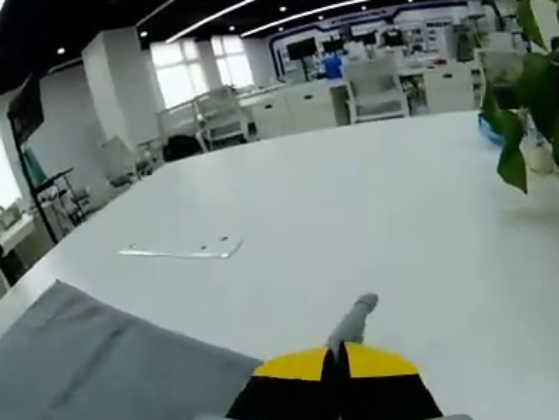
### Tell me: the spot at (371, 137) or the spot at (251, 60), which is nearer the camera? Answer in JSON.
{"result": "spot at (371, 137)"}

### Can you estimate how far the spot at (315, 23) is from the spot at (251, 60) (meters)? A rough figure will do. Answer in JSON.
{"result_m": 1.7}

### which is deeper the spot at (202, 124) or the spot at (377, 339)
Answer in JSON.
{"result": "spot at (202, 124)"}

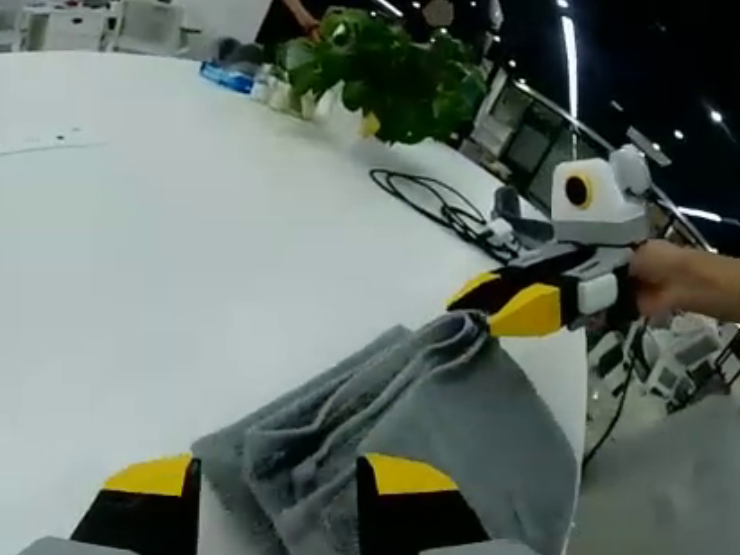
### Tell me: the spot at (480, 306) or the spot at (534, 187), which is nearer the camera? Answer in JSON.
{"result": "spot at (480, 306)"}

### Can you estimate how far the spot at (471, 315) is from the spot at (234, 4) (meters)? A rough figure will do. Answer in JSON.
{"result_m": 3.4}

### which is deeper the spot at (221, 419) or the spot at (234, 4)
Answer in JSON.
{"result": "spot at (234, 4)"}

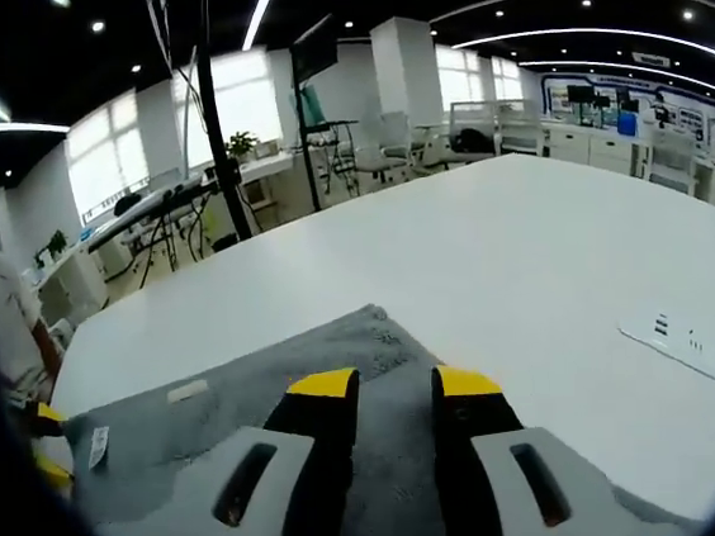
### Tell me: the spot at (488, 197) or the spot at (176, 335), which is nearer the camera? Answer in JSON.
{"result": "spot at (176, 335)"}

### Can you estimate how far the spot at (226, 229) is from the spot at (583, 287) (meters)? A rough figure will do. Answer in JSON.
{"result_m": 2.5}

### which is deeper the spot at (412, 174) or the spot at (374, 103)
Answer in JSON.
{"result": "spot at (374, 103)"}

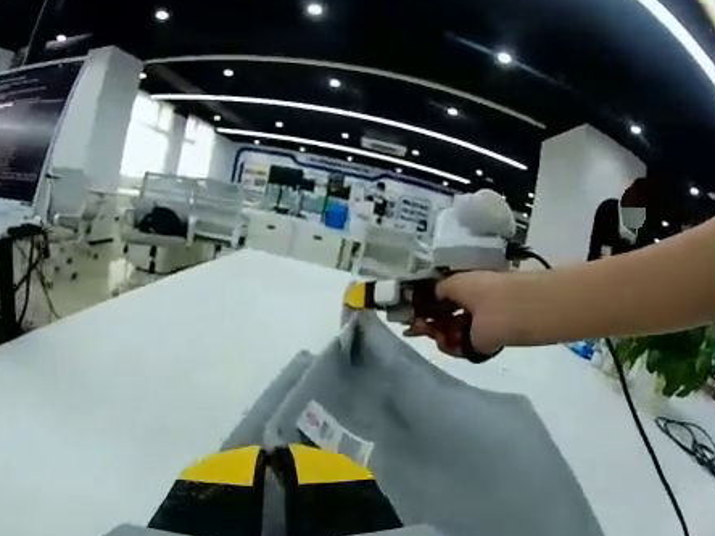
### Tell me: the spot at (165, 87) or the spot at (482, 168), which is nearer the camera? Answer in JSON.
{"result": "spot at (165, 87)"}

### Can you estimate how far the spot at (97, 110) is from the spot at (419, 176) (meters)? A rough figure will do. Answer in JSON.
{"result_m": 4.9}

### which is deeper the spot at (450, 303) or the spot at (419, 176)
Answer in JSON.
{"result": "spot at (419, 176)"}

